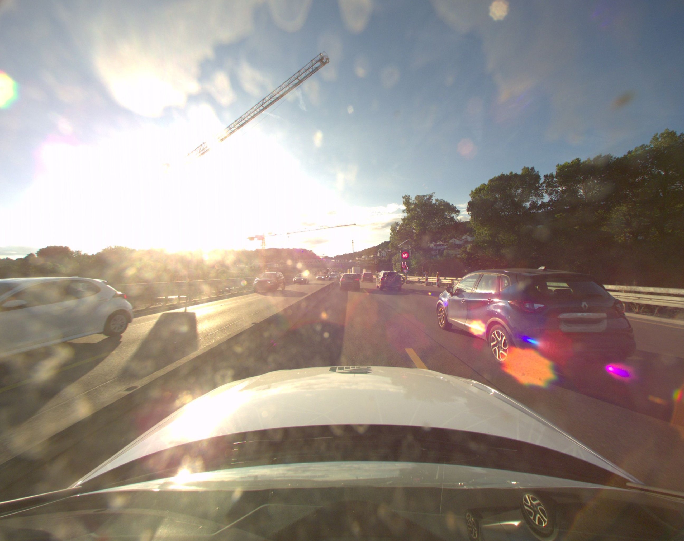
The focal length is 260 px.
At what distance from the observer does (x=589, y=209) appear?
5106 cm

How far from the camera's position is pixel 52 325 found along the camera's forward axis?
16.2 feet

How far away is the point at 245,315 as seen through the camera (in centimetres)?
910

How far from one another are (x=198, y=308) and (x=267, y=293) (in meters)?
8.18

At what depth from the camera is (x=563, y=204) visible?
51212 mm

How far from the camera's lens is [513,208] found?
5511 cm

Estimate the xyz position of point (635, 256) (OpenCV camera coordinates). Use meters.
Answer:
(44.17, -1.91, 39.21)

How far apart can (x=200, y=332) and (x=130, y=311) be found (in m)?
1.93

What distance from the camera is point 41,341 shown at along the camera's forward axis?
4.76m

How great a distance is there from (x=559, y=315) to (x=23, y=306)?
8687 mm

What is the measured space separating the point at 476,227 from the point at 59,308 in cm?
7552

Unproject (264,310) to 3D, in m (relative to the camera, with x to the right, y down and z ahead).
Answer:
(-3.33, 1.66, 10.35)

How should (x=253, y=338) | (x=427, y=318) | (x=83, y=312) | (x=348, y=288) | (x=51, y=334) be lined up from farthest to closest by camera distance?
(x=348, y=288), (x=427, y=318), (x=83, y=312), (x=51, y=334), (x=253, y=338)

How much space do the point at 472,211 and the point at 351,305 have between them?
61.8 metres

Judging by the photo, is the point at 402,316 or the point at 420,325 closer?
the point at 420,325

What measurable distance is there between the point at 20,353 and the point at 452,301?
27.0 ft

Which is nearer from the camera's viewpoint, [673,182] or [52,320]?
[52,320]

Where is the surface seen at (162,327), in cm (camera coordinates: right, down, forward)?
(-531, 166, 739)

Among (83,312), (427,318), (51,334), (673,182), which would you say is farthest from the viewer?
(673,182)

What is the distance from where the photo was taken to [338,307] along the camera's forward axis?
11031mm

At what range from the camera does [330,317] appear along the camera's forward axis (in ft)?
28.7

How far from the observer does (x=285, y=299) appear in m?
14.7

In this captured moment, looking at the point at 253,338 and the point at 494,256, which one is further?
the point at 494,256
